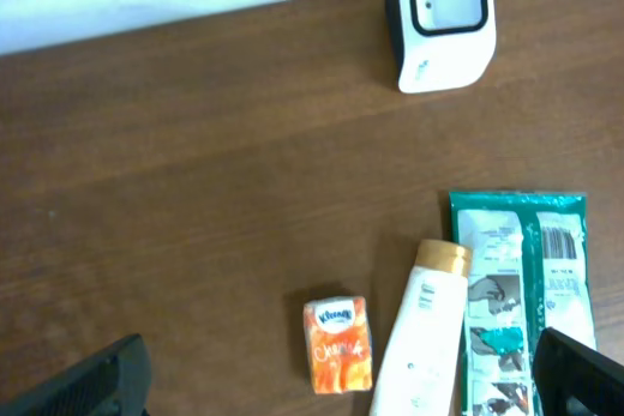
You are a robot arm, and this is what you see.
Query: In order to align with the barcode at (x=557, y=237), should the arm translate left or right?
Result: right
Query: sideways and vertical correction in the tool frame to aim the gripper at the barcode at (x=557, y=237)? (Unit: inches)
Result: 8.2 inches right; 4.4 inches down
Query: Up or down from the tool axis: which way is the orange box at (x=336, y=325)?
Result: down
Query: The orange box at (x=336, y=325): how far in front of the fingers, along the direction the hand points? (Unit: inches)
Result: 7.5 inches
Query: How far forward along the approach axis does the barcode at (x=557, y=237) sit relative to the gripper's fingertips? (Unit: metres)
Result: 0.259 metres
